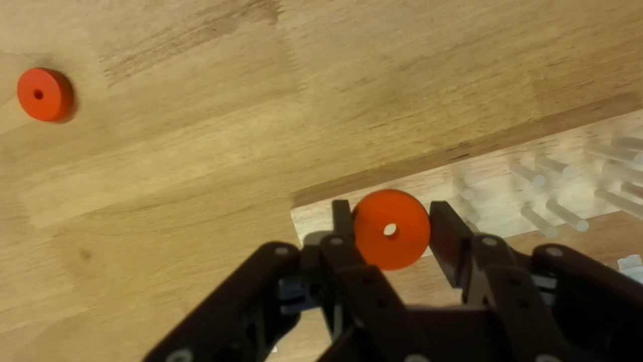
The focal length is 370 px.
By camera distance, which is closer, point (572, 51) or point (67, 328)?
point (572, 51)

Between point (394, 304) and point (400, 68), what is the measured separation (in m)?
0.17

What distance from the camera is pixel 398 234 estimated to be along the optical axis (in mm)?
167

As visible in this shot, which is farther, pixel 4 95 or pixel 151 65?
pixel 4 95

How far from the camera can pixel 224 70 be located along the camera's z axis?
0.802 ft

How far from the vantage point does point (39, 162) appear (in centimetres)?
28.1

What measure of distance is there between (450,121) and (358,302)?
0.17 m

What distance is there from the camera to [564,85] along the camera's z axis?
0.21m

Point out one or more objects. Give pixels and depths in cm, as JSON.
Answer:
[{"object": "pegged wooden board", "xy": [316, 216], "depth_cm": 24.3}, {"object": "tabletop", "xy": [165, 201], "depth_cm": 27.1}, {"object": "orange holed disc", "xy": [409, 227], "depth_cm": 16.6}]

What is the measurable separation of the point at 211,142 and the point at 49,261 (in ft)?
0.58

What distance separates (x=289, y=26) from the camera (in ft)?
0.76

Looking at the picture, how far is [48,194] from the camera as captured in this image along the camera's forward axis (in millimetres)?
285

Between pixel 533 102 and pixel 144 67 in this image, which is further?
pixel 144 67

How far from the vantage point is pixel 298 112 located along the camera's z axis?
243 millimetres

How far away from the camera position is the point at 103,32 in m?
0.25

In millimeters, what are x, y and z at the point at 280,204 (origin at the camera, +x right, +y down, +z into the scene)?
(-30, 15, 258)

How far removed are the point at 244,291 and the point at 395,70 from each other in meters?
0.18

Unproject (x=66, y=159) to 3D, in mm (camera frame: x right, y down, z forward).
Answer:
(-192, -18, 277)
